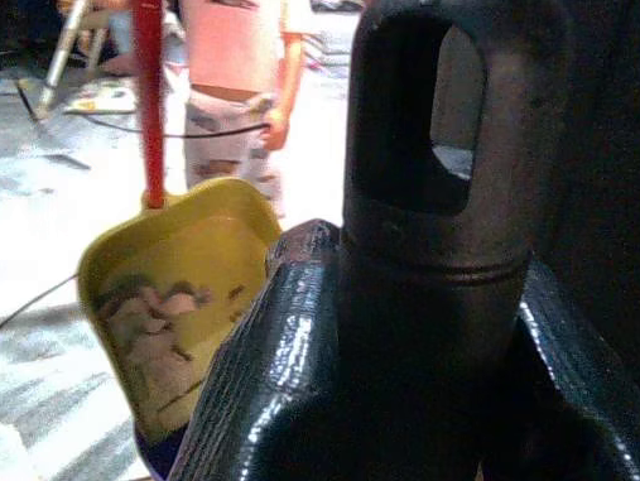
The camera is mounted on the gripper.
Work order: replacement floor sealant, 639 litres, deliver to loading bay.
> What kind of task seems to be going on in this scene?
Cleaning up debris
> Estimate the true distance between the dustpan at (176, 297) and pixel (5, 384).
Approximately 68.6 centimetres
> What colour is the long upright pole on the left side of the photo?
Red
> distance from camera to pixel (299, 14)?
Approximately 116.6 centimetres
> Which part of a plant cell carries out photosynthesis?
The chloroplast
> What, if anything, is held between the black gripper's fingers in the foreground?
It isn't clear from this view whether the gripper is holding anything.
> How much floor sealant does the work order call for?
The work order calls for 639 litres of floor sealant.
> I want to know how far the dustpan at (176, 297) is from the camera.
Approximately 61.5 centimetres
